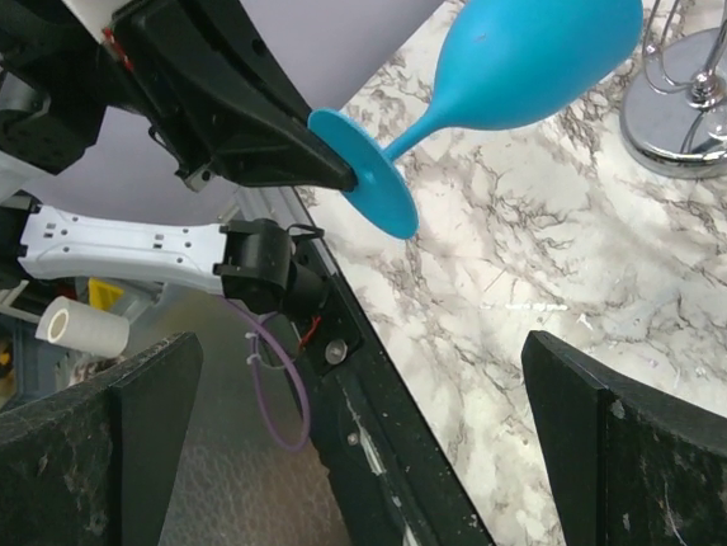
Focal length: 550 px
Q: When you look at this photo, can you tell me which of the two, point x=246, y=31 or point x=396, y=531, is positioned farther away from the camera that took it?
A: point x=396, y=531
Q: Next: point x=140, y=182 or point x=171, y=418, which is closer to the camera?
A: point x=171, y=418
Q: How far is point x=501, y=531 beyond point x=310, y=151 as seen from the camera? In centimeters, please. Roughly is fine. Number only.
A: 18
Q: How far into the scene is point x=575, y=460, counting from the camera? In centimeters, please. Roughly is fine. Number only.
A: 11
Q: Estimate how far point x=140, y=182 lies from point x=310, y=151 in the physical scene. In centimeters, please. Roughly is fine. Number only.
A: 62
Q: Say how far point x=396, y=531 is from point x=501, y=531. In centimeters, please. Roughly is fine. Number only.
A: 10
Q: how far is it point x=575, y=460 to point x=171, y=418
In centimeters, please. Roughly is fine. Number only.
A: 9
